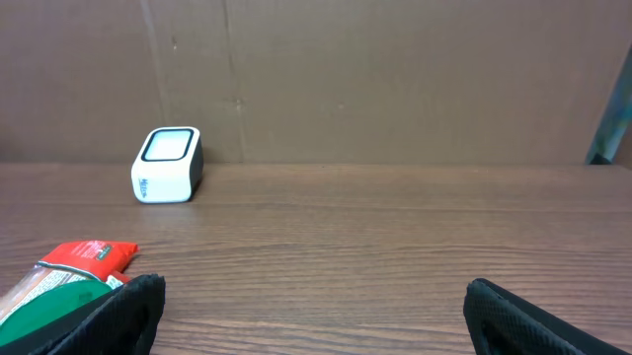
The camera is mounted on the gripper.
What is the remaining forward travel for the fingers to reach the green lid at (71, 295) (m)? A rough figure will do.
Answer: Around 0.10 metres forward.
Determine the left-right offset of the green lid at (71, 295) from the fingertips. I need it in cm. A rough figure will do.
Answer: 17 centimetres to the left to line up with the green lid at (71, 295).
